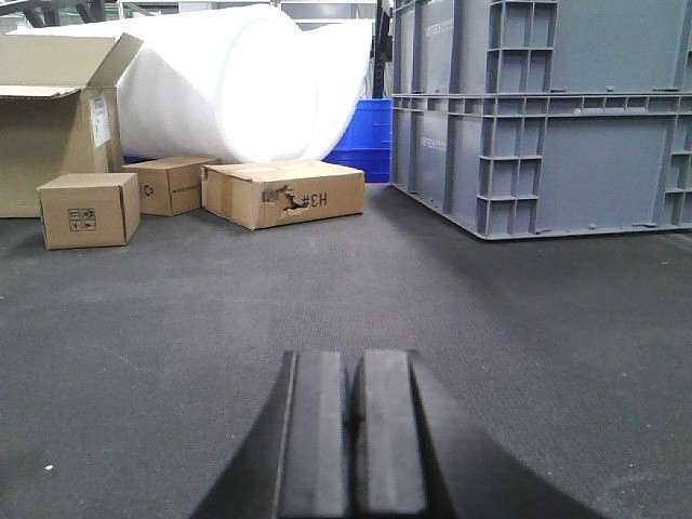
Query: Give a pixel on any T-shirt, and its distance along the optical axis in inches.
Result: not in the image
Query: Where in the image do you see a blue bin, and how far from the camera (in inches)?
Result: (362, 140), 62.3 inches
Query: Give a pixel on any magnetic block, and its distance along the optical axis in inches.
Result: not in view
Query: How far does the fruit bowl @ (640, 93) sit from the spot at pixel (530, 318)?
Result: not found
